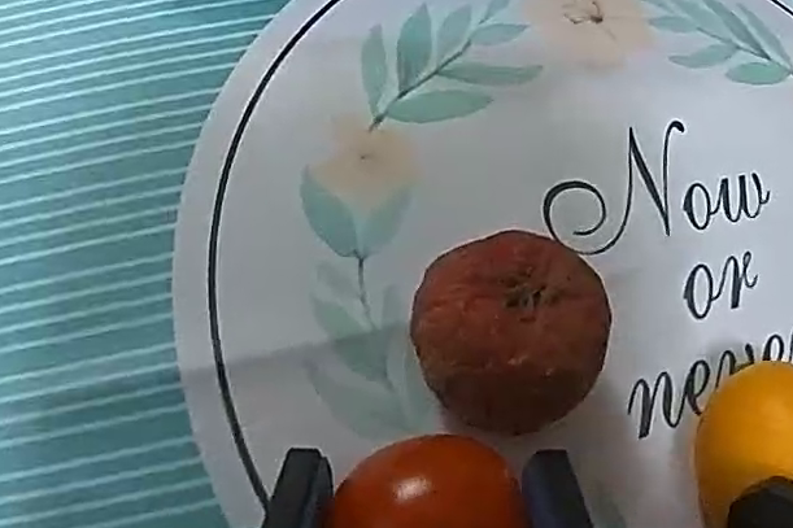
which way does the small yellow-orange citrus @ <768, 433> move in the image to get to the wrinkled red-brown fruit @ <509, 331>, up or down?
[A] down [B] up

B

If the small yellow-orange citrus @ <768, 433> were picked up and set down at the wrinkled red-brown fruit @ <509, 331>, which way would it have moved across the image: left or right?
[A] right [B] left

B

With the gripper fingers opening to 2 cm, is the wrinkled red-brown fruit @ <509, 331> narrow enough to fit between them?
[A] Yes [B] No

B

